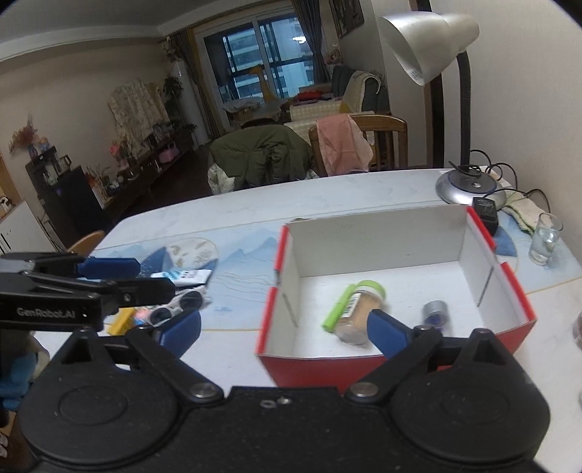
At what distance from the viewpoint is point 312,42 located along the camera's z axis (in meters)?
3.810

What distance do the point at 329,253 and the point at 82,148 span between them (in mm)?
3293

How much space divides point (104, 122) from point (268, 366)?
3.715 meters

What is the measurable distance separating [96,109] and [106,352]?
3.786m

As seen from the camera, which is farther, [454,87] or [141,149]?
[141,149]

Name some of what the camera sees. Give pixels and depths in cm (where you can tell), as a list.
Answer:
- red-and-white cardboard box (378,237): 39.0 cm
- black adapter (486,211): 42.0 cm
- toothpaste tube (185,275): 49.3 cm
- green-lidded jar (358,313): 32.2 cm
- green marker (336,309)

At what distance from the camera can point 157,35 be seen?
3.293 m

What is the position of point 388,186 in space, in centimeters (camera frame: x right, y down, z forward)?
(24.1, -12.5, 63.7)

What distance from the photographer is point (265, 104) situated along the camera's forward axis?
4016 millimetres

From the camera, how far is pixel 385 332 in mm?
108

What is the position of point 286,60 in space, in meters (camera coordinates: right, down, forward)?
(-0.068, -3.126, 4.111)

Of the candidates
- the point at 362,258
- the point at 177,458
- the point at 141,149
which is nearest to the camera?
the point at 177,458

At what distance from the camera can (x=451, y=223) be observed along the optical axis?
358 millimetres

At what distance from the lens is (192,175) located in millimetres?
3466

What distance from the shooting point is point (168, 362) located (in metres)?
0.064

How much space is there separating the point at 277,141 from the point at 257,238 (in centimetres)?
88.2

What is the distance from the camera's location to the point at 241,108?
3174mm

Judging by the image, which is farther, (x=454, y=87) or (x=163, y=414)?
(x=454, y=87)
